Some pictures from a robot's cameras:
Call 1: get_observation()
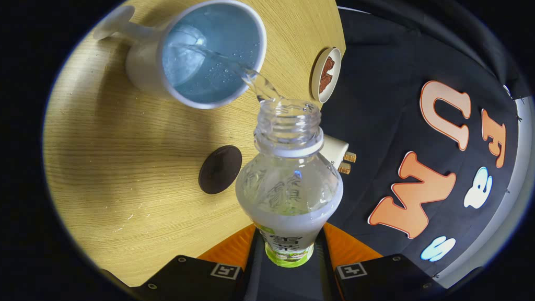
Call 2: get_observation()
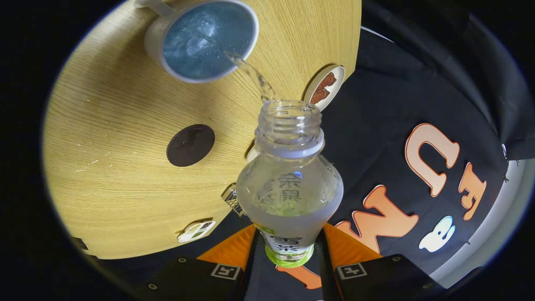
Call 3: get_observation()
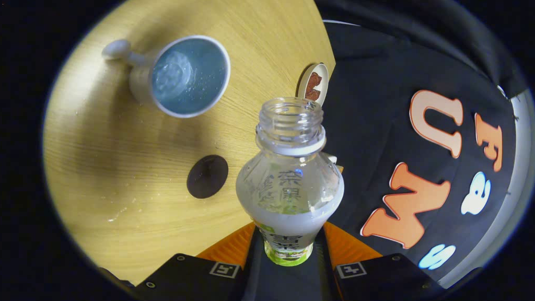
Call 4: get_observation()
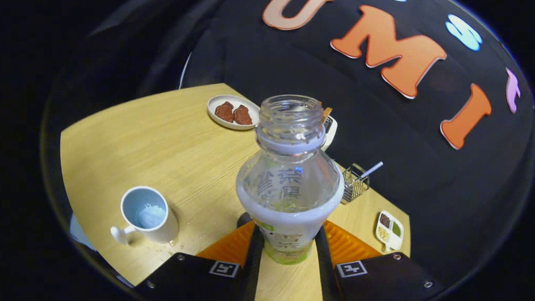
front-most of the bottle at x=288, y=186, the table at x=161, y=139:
The bottle.
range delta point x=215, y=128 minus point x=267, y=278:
28 cm.
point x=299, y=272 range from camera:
25 cm.
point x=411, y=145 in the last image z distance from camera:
43 cm.
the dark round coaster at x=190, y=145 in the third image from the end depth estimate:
30 cm.
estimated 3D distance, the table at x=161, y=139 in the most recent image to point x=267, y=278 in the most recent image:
43 cm.
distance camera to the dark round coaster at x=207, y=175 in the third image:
32 cm.
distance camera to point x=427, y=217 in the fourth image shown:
45 cm.
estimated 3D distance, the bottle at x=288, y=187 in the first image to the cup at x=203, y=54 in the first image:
17 cm.
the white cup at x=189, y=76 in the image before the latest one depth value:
19 cm.
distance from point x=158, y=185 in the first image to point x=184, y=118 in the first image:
11 cm.
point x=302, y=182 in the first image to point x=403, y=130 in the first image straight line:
66 cm.
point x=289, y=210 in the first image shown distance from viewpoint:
8 cm.
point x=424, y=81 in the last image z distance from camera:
32 cm.
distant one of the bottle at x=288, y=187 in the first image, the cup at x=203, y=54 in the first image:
The cup.
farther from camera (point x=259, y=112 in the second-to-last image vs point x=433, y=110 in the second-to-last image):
Point x=433, y=110 in the second-to-last image.
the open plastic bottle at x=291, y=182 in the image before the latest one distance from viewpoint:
8 cm.
